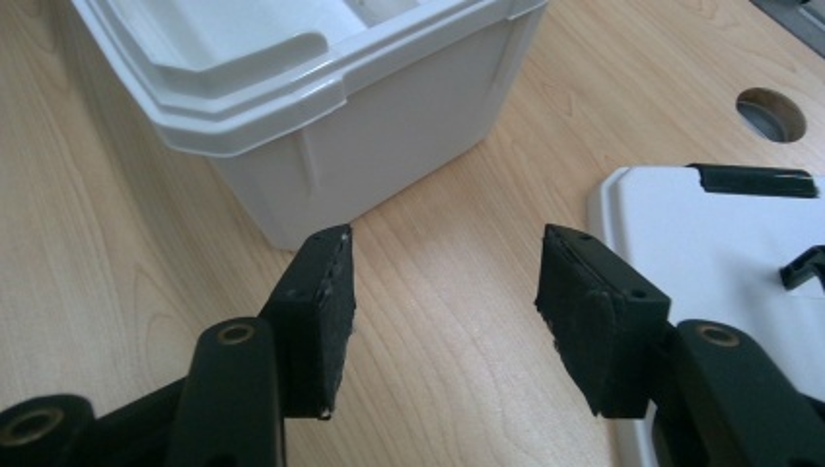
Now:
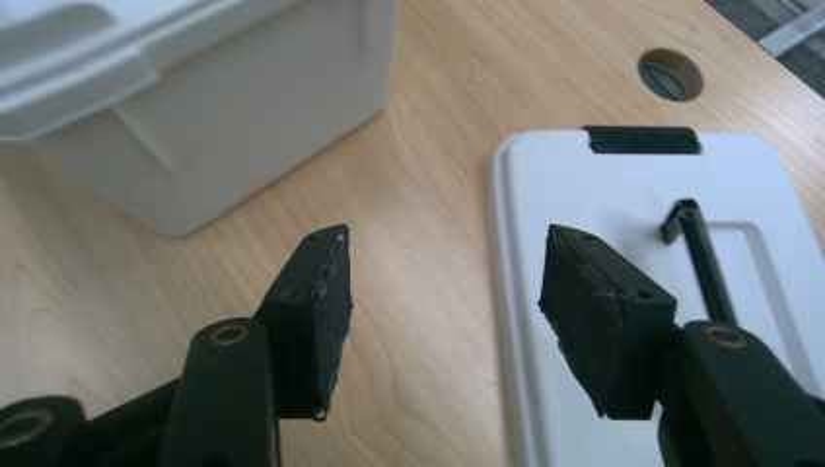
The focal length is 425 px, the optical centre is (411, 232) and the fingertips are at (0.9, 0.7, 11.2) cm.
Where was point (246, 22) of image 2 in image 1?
[426, 53]
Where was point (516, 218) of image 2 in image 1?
[629, 253]
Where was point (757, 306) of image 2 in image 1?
out of view
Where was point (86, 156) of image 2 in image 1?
[260, 173]
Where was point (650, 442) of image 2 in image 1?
out of view
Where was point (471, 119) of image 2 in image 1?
[571, 151]
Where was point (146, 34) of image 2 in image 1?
[350, 61]
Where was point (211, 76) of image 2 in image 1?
[379, 102]
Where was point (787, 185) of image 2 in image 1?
out of view
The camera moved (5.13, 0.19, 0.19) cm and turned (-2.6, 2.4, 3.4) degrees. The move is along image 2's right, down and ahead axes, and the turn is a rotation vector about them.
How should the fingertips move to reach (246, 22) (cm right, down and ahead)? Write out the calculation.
Same point in image 1: (426, 53)
Lens distortion: small
With the camera's turn undone = (426, 53) rotated by (2.6, -2.4, -3.4) degrees = (397, 30)
Shift in x = 397 - 246 = 151 px
Pixels from centre = 397 - 411 = -14 px
Depth = (focal length * move right - pixels from centre * move ahead) / shift = (425 * 5.13 - (-14) * 0.19) / 151 = (2180.25 - (-2.66)) / 151 = 2182.91 / 151 = 14.5 cm
Right of the camera = (x - centre x) * depth / focal length = (246 - 411) * 14.5 / 425 = -5.6 cm
Down from the camera = (y - centre y) * depth / focal length = (22 - 232) * 14.5 / 425 = -7.2 cm
Offset = (right, down, depth) - fingertips = (-5.6, -7.2, 14.5) - (0.9, 0.7, 11.2) = (-6.5, -7.9, 3.3) cm
Between the fingers? no
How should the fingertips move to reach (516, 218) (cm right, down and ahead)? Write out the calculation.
Same point in image 1: (629, 253)
Lens distortion: small
With the camera's turn undone = (629, 253) rotated by (2.6, -2.4, -3.4) degrees = (607, 221)
Shift in x = 607 - 516 = 91 px
Pixels from centre = 607 - 411 = 196 px
Depth = (focal length * move right - pixels from centre * move ahead) / shift = (425 * 5.13 - 196 * 0.19) / 91 = (2180.25 - 37.24) / 91 = 2143.01 / 91 = 23.5 cm
Right of the camera = (x - centre x) * depth / focal length = (516 - 411) * 23.5 / 425 = 5.8 cm
Down from the camera = (y - centre y) * depth / focal length = (218 - 232) * 23.5 / 425 = -0.8 cm
Offset = (right, down, depth) - fingertips = (5.8, -0.8, 23.5) - (0.9, 0.7, 11.2) = (4.9, -1.5, 12.3) cm
Between the fingers? no
